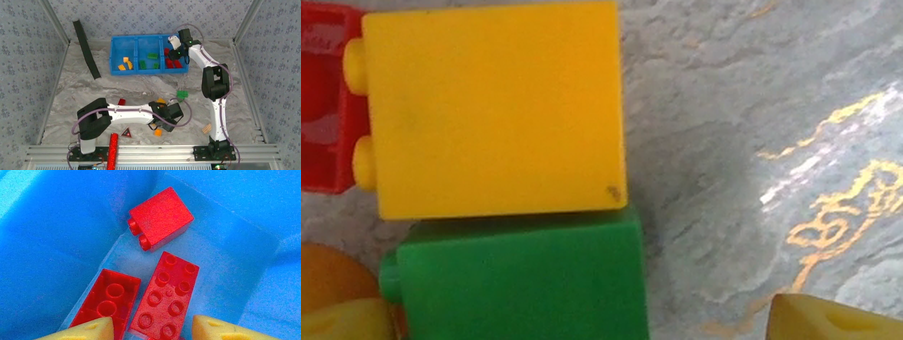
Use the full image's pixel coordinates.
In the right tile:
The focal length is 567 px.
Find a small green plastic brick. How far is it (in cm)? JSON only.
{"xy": [519, 317], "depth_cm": 8.8}
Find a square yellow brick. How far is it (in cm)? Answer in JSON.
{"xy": [497, 107], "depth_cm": 8.5}
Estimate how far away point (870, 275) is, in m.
0.119
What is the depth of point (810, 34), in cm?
11.4
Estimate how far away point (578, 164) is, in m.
0.086
